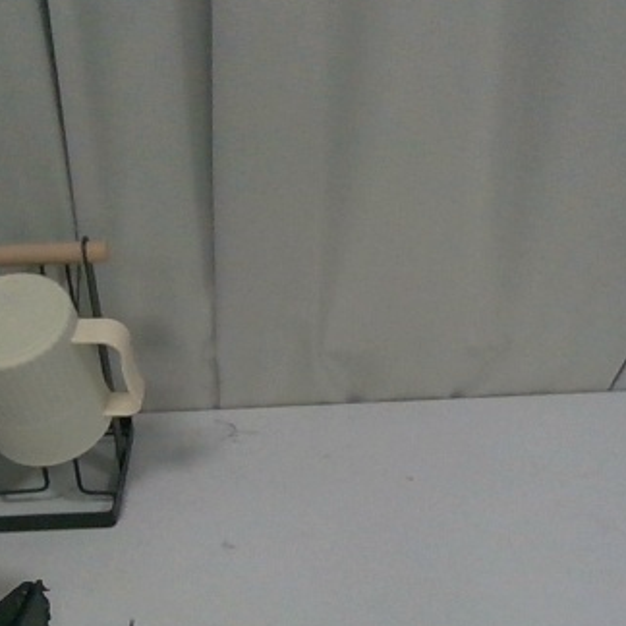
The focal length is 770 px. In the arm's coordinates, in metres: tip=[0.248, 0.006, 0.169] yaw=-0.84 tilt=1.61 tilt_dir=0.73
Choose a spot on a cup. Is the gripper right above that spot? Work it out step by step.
Cup: at (20, 346)
Where the gripper would land: below the image
Error right in the image ~ -0.147 m
Error up in the image ~ 0.309 m
Image right, in the arm's axes = (cos(yaw), sin(yaw)) = (cos(-0.84), sin(-0.84)) = (0.667, -0.745)
Image up, in the arm's axes = (-sin(yaw), cos(yaw)) = (0.745, 0.667)
Move = error right * image right + error up * image up = -0.147 * (0.667, -0.745) + 0.309 * (0.745, 0.667) = (0.132, 0.316) m
Target = tip + move = (0.248, 0.006) + (0.132, 0.316) = (0.380, 0.322) m
Distance to move = sqrt(0.132**2 + 0.316**2) = 0.342 m
Lined up (within 0.02 m)? 0.342 >= 0.02, so no
